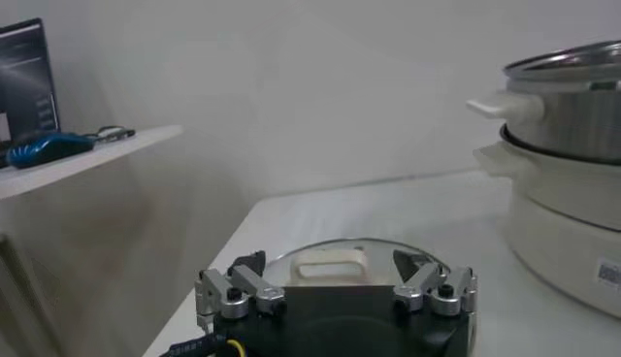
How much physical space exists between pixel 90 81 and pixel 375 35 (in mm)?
647

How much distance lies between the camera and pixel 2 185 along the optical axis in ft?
1.034

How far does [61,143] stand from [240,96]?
35.0cm

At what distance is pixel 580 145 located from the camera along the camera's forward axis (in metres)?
0.254

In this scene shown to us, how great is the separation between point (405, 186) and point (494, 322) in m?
0.372

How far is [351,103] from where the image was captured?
659 millimetres

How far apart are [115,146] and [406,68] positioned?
52.3 cm

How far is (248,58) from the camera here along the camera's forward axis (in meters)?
0.660

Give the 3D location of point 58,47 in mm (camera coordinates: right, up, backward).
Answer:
(-575, 303, -712)

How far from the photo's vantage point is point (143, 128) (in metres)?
0.744

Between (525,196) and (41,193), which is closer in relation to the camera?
(525,196)

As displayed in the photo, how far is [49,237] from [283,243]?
786mm

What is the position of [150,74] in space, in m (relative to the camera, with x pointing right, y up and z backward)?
(-0.361, 0.238, -0.701)

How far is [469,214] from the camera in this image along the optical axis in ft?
1.637

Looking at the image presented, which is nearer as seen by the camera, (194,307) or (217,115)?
(194,307)

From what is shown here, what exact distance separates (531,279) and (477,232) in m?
0.110

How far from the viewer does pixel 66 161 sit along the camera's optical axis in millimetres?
379

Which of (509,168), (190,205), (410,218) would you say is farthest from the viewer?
(190,205)

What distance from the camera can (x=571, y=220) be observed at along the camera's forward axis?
0.281 metres

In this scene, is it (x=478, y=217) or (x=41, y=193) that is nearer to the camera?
(x=478, y=217)

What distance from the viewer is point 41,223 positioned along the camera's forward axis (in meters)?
0.881

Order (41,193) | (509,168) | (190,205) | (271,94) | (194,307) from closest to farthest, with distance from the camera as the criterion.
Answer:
(509,168)
(194,307)
(271,94)
(190,205)
(41,193)

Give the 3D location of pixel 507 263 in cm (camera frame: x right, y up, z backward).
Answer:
(23.1, -9.7, -37.5)
